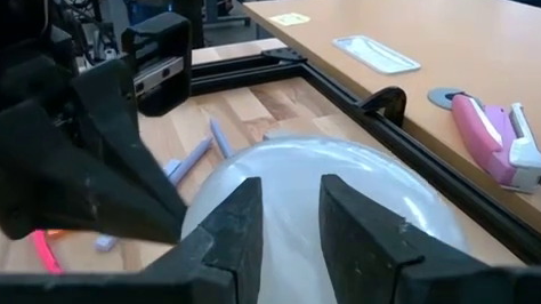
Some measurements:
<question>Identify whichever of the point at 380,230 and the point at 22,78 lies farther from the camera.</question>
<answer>That would be the point at 22,78.</answer>
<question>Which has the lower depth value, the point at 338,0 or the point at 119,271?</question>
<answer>Looks like the point at 119,271.</answer>
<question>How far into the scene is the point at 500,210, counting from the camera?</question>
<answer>0.348 m, roughly.</answer>
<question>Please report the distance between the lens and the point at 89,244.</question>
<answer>The depth is 0.322 m.</answer>
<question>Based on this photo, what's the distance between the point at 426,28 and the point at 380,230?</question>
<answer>~0.882 m</answer>
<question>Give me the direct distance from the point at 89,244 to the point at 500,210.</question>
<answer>Roughly 0.368 m.</answer>
